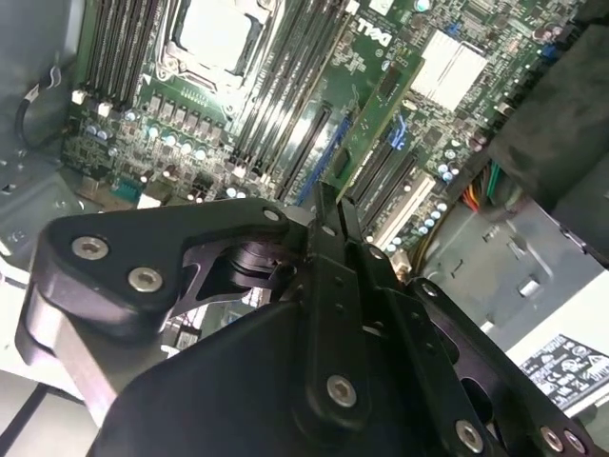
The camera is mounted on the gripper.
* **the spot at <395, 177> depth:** 31.8 centimeters
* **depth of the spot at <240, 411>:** 6.2 centimeters
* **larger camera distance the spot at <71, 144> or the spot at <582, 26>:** The spot at <71, 144>
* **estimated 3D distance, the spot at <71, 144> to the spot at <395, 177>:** 27.8 centimeters
